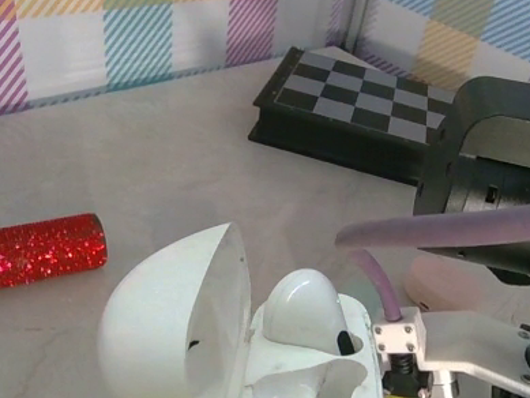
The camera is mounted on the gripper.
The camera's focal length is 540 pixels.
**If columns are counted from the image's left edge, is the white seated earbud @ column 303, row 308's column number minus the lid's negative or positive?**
positive

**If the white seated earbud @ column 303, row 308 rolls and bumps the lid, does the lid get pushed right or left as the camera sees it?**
left

